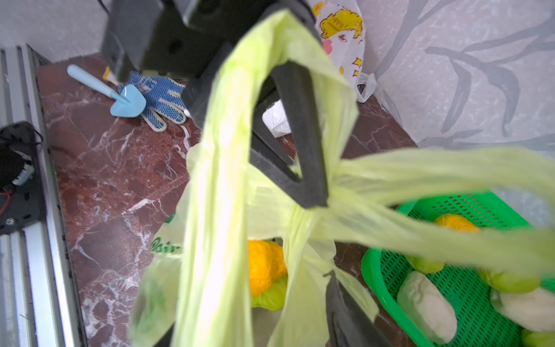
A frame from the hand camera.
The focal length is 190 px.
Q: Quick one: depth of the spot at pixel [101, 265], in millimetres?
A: 312mm.
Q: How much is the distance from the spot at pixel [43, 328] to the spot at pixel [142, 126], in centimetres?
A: 33.0cm.
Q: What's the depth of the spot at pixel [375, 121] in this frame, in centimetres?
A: 48.2cm.
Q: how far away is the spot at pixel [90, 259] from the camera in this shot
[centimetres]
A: 31.4cm.
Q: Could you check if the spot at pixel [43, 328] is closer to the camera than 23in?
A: Yep.
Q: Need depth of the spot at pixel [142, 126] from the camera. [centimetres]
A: 40.9cm.
